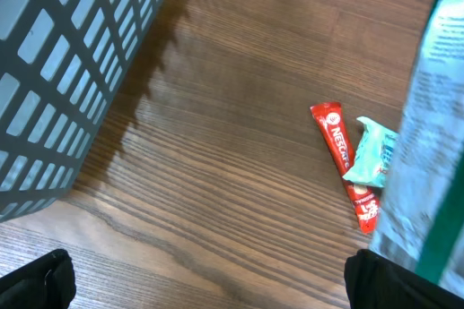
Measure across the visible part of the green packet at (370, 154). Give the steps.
Physical size ≈ 7.0 cm
Opposite edges: (363, 184), (378, 124)
Size in pixels = √((378 - 363)² + (184 - 124)²) = 62 px
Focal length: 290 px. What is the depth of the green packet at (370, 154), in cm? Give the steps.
Distance from the camera = focal length · physical size / size in pixels = 290 · 7.0 / 62 = 32.7 cm
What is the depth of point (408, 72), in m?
0.356
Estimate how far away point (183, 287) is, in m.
0.306
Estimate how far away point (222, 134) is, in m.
0.332
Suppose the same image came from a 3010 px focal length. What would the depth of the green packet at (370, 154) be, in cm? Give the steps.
Distance from the camera = focal length · physical size / size in pixels = 3010 · 7.0 / 62 = 339.8 cm
